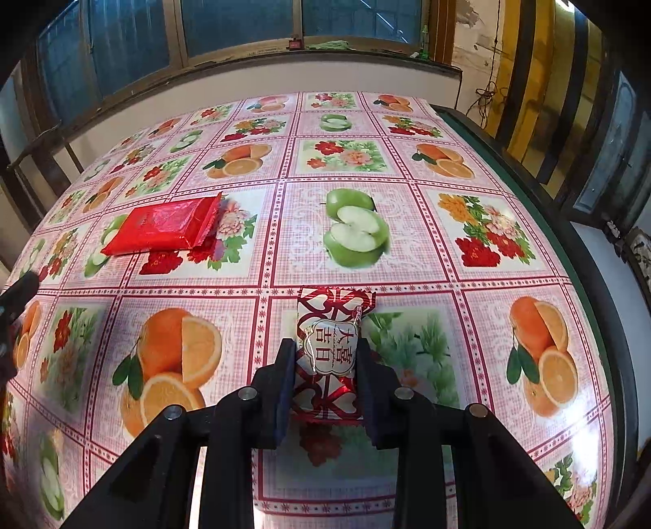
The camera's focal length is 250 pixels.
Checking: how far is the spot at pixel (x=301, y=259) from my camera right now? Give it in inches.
6.3

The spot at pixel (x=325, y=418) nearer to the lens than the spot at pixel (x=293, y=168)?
Yes

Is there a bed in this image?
No

